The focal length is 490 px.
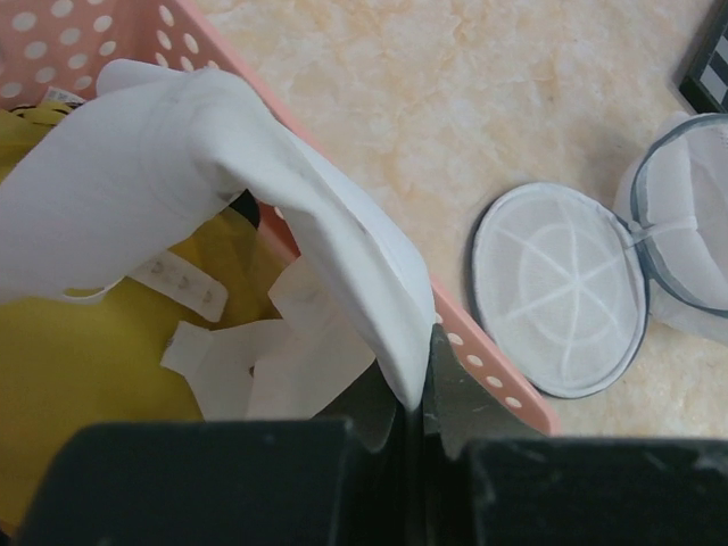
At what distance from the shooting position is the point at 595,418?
345 mm

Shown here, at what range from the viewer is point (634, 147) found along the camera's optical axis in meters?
0.44

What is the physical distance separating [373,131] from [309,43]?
72 mm

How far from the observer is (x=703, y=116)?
336 millimetres

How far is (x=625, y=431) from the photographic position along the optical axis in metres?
0.35

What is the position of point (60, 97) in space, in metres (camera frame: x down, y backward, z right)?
(-0.080, -0.237, -0.136)

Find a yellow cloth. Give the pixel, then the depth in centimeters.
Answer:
(32,375), 20.5 centimeters

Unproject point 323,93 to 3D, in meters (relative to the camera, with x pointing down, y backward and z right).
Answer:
(-0.119, -0.329, -0.026)

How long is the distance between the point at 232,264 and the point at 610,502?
0.22 m

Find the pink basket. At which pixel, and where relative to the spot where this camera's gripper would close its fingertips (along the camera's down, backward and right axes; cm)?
[489,366], offset (2.6, -8.2, 4.4)

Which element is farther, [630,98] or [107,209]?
[630,98]

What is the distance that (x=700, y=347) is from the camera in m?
0.41

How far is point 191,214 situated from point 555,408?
303mm

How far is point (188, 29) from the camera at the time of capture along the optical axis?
218mm

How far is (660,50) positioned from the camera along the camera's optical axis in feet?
1.66

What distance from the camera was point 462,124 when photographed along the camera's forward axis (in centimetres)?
36.8

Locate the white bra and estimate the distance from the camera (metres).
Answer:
(190, 172), 0.099 metres

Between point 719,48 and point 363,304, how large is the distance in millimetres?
646

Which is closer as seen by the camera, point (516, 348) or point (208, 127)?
point (208, 127)

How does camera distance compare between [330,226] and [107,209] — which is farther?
[107,209]
